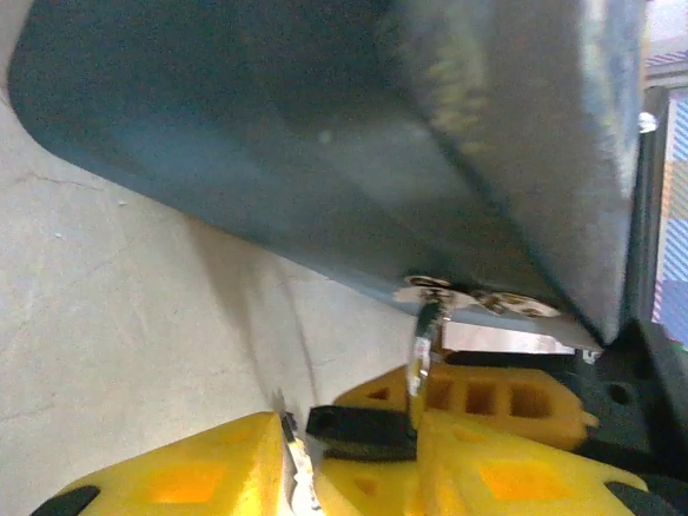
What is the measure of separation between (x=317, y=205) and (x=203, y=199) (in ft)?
0.088

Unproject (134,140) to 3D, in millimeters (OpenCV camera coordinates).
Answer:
(-31, -17, 68)

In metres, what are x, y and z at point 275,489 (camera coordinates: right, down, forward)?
(-0.013, 0.042, 0.084)

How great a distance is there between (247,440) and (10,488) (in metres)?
0.043

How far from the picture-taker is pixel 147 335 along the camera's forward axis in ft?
0.324

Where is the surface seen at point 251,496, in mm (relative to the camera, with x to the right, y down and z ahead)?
(-13, 34, 65)

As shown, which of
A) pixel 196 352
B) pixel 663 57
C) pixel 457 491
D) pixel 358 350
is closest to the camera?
pixel 457 491

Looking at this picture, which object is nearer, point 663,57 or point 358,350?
point 358,350

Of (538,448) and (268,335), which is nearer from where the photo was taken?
(538,448)

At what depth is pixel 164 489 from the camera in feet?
0.228

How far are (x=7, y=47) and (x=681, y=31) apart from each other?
0.756 m

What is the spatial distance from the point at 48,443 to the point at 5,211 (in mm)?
43

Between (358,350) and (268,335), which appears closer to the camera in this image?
(268,335)

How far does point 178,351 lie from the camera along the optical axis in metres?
0.105

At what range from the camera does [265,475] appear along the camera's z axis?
7.5 centimetres

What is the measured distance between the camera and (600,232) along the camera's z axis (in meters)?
0.097

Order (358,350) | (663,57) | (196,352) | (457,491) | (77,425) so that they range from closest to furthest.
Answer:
(457,491) < (77,425) < (196,352) < (358,350) < (663,57)

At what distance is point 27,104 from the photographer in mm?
74

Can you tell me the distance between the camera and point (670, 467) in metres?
0.103

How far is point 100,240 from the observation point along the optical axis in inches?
3.53

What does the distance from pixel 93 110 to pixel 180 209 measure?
3.5 centimetres

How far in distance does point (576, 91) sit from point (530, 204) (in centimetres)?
2.1

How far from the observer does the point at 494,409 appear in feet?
0.377
